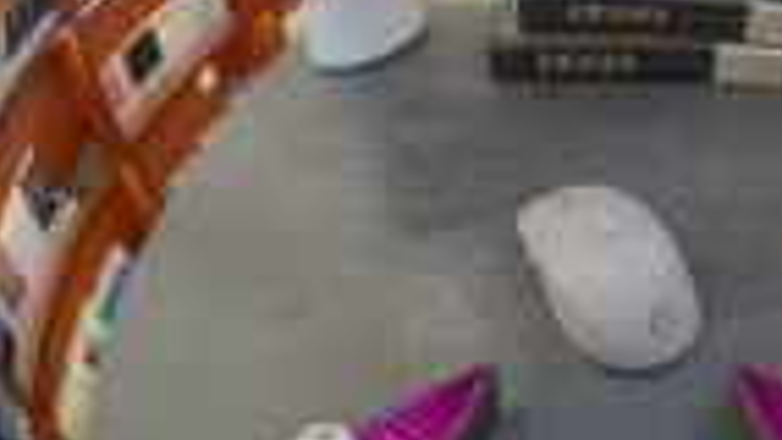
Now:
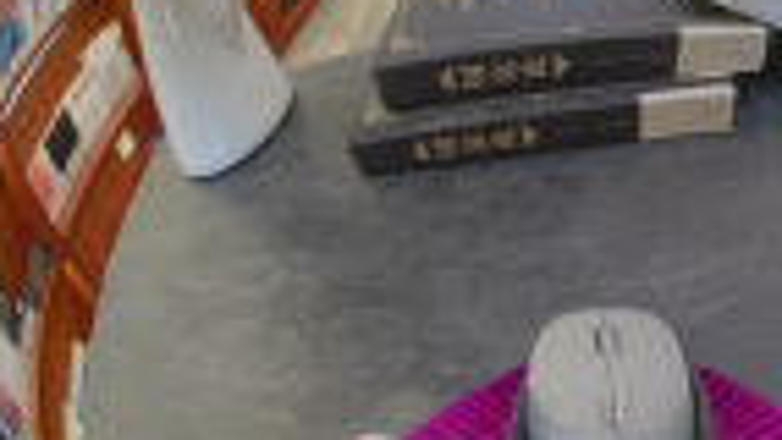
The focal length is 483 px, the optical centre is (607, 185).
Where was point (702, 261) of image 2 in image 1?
[749, 161]
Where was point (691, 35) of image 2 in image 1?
[758, 8]
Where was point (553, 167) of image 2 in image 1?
[643, 90]
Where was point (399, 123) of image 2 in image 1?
[530, 39]
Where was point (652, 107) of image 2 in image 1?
[724, 56]
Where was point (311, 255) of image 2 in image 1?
[439, 123]
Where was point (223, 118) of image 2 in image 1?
[368, 22]
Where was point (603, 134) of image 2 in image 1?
[684, 72]
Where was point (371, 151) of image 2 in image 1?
[505, 55]
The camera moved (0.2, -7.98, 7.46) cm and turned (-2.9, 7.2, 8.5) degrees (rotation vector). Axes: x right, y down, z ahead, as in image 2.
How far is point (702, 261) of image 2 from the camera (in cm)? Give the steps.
Match in image 1: (749, 161)
Lens distortion: small
Corrected for the turn = (749, 161) rotated by (2.9, -7.2, -8.5) degrees = (679, 122)
Shift in y = 122 − 261 = -139 px
Pixels from centre = 122 − 185 = -63 px
Depth = (focal length × move down − pixels from centre × move ahead) / shift = (483 × (-7.98) − (-63) × 7.46) / (-139) = (-3854.34 − (-469.98)) / (-139) = -3384.36 / (-139) = 24.3 cm
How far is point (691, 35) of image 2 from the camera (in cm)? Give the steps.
Match in image 1: (758, 8)
Lens distortion: too large to triangulate
Estimated depth ≈ 27.1 cm
